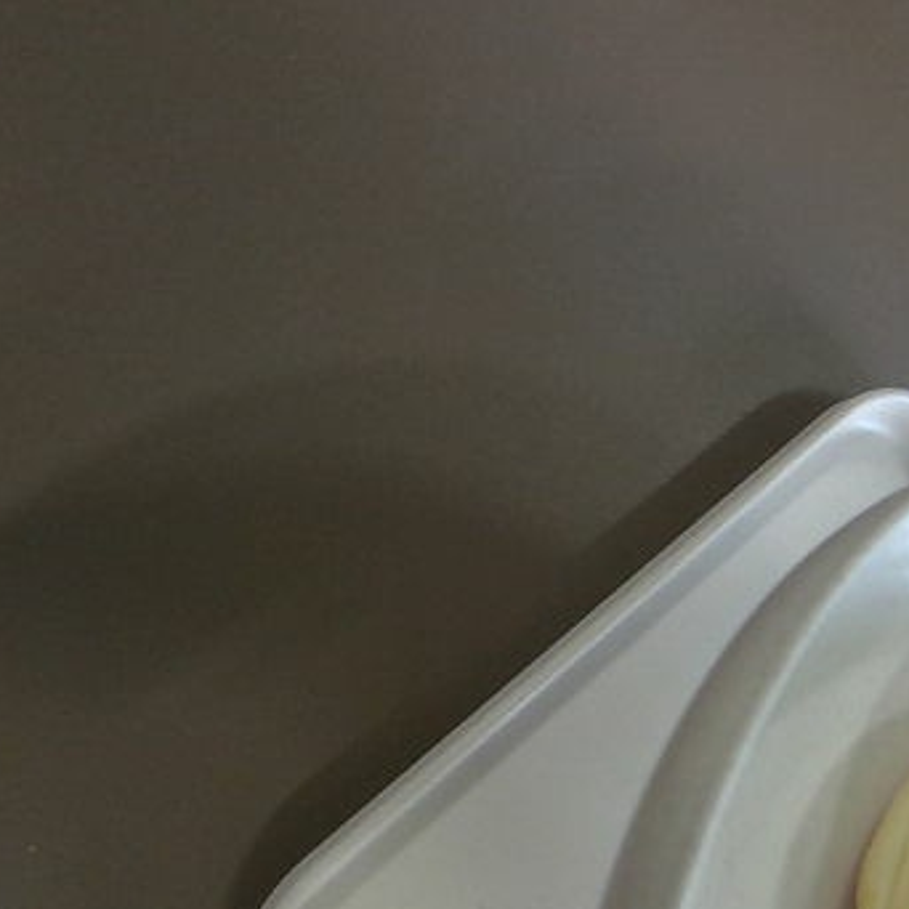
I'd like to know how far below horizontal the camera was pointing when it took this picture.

59 deg.

